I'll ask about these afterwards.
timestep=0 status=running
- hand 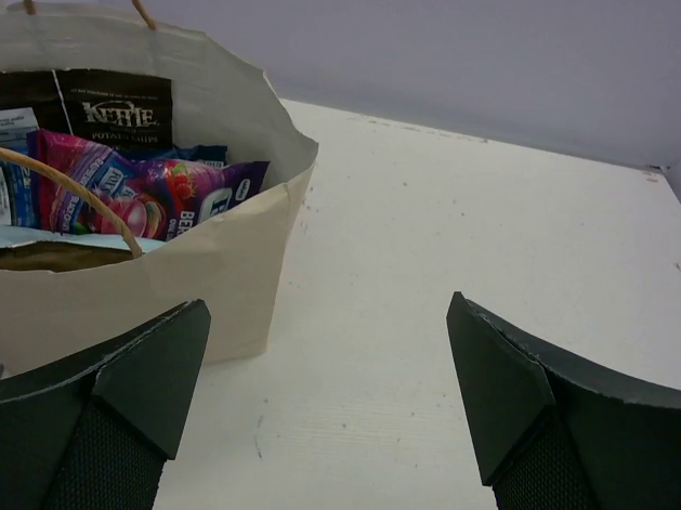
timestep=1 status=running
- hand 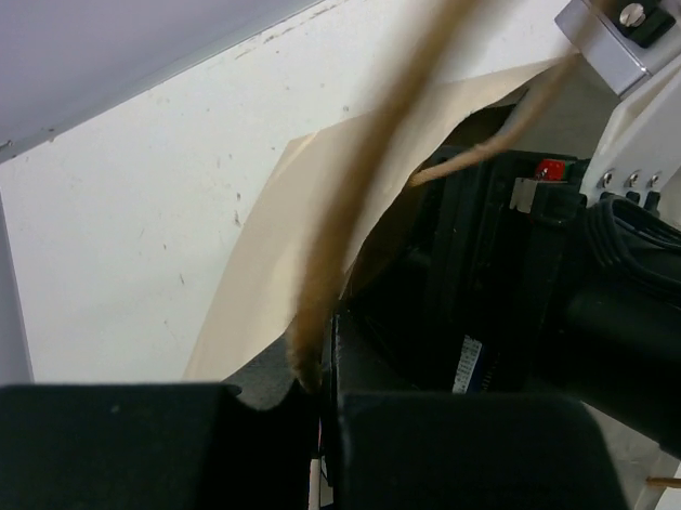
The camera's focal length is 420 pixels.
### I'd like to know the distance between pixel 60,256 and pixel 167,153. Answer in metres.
around 0.186 m

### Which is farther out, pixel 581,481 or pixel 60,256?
pixel 60,256

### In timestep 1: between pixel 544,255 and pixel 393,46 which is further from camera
pixel 393,46

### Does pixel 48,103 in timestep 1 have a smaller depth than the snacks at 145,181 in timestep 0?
nope

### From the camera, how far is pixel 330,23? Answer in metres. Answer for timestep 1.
around 0.532 m

